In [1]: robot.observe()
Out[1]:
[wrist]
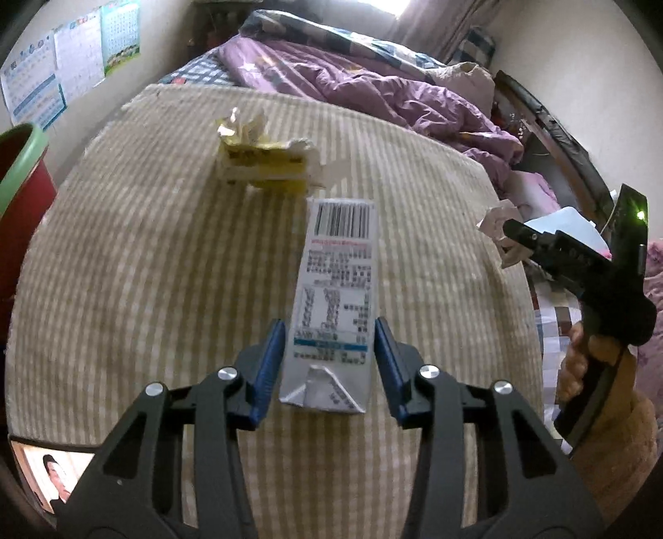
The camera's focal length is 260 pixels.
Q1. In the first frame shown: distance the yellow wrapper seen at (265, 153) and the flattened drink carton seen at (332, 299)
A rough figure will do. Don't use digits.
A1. eleven centimetres

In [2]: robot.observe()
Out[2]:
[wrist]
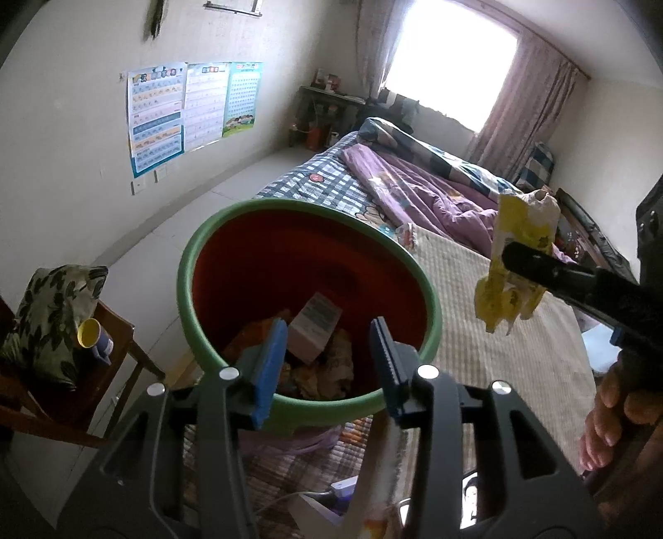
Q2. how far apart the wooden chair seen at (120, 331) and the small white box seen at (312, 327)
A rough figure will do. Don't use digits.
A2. fifty-nine centimetres

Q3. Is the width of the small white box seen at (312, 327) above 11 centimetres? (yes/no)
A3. no

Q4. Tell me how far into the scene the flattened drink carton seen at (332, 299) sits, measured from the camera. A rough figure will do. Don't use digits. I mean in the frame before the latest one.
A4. twelve centimetres

